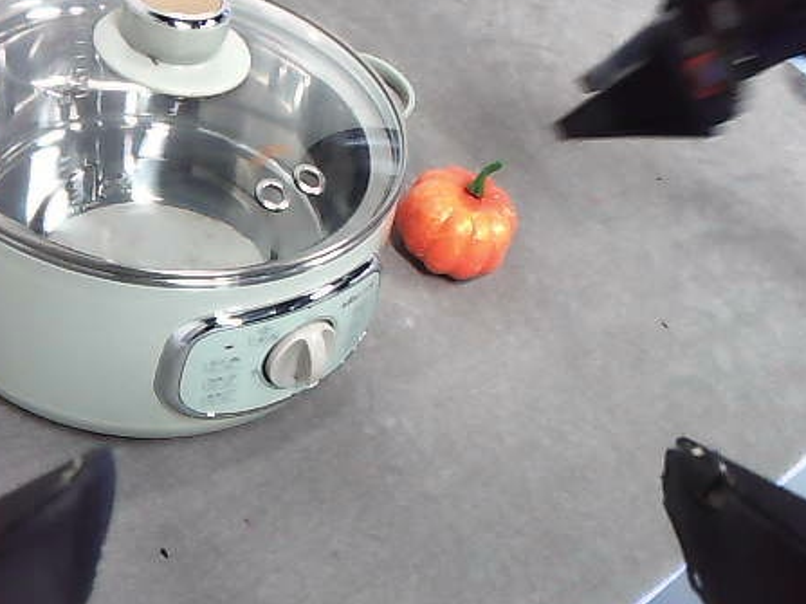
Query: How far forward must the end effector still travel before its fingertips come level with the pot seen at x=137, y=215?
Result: The pot seen at x=137, y=215: 38.9 cm.
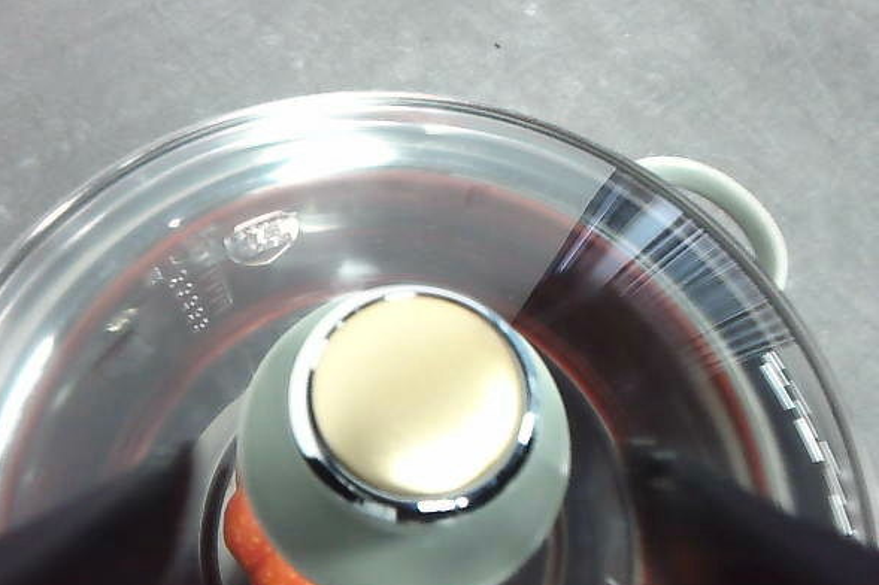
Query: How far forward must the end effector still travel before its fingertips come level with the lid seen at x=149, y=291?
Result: The lid seen at x=149, y=291: 7.7 cm.
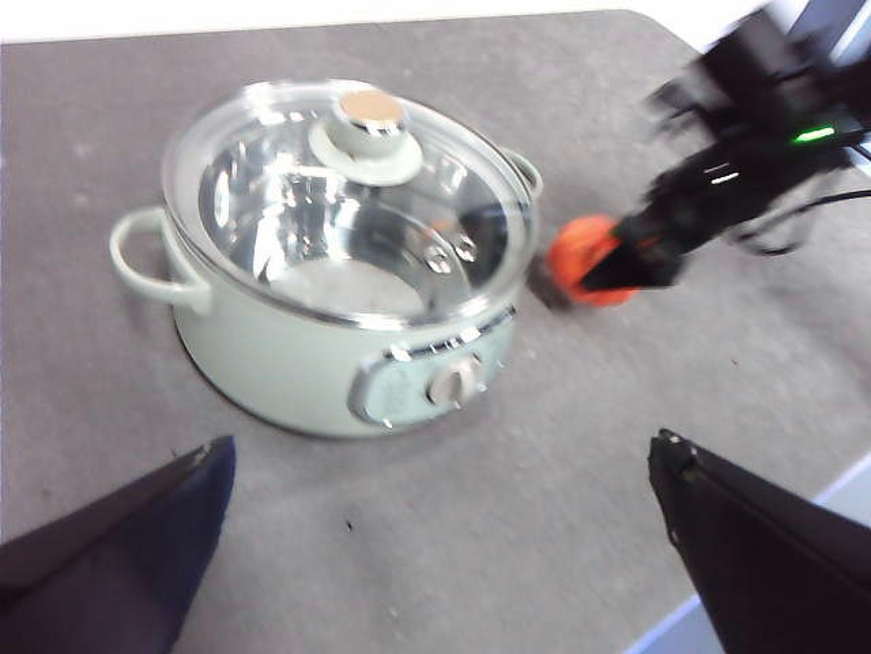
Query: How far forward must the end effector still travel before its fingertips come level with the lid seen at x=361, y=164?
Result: The lid seen at x=361, y=164: 26.5 cm.
